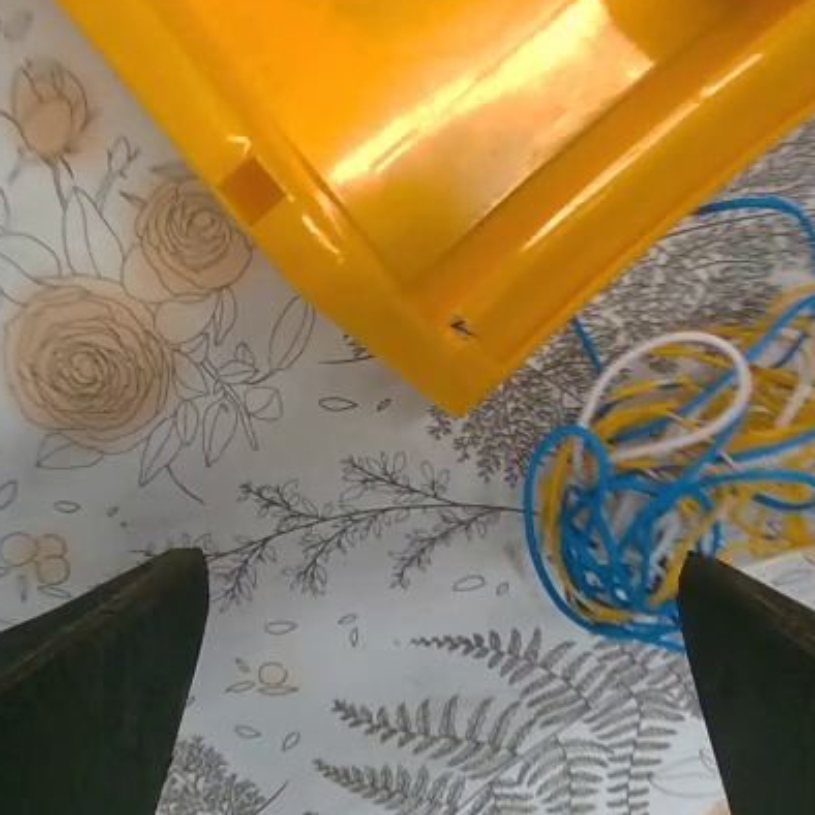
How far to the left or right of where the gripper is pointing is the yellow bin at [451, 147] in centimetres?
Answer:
Measured left/right from the fingertips, the yellow bin at [451, 147] sits 0.1 centimetres right.
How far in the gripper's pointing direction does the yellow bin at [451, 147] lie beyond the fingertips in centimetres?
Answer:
Projected onto the approach axis, the distance from the fingertips to the yellow bin at [451, 147] comes to 9.4 centimetres.
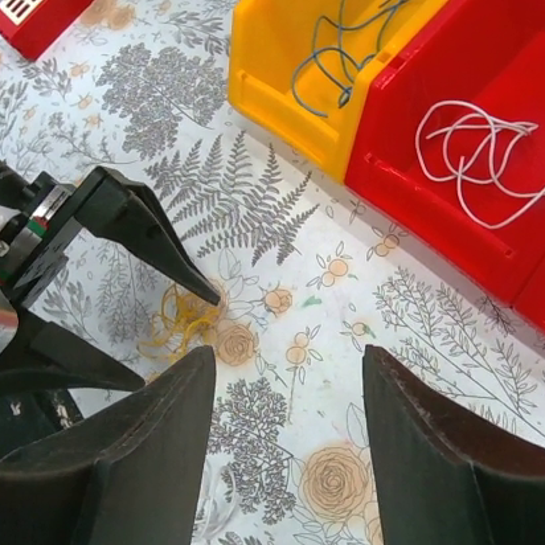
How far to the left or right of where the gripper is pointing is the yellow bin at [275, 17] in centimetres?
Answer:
Measured left/right from the fingertips, the yellow bin at [275, 17] sits 1.1 centimetres left.
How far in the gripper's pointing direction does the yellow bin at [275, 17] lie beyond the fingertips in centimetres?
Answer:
Projected onto the approach axis, the distance from the fingertips to the yellow bin at [275, 17] comes to 27.6 centimetres.
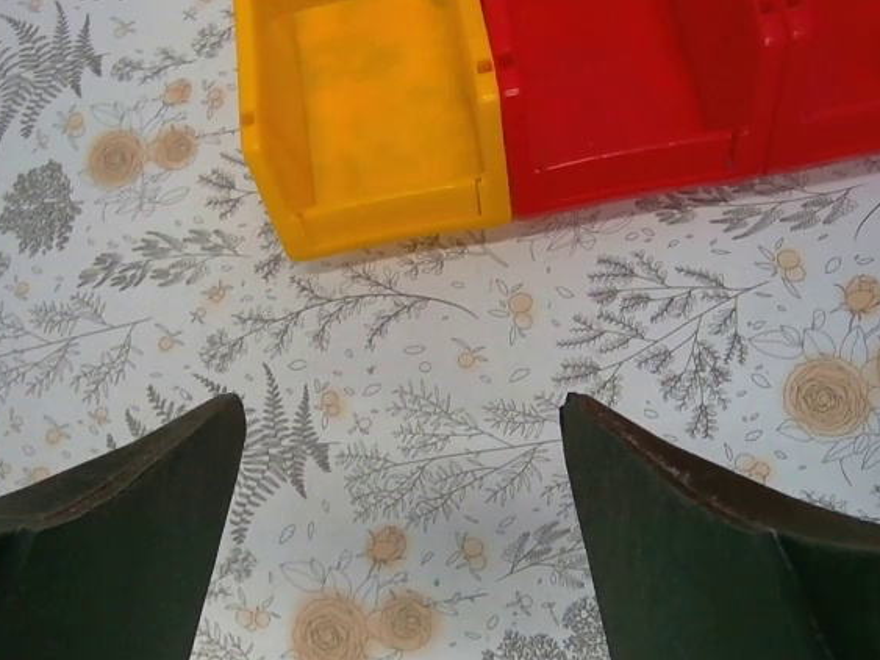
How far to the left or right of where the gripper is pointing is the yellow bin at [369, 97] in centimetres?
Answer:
Measured left/right from the fingertips, the yellow bin at [369, 97] sits 2.2 centimetres left.
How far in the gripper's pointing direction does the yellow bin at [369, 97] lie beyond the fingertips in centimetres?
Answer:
Projected onto the approach axis, the distance from the fingertips to the yellow bin at [369, 97] comes to 26.0 centimetres.
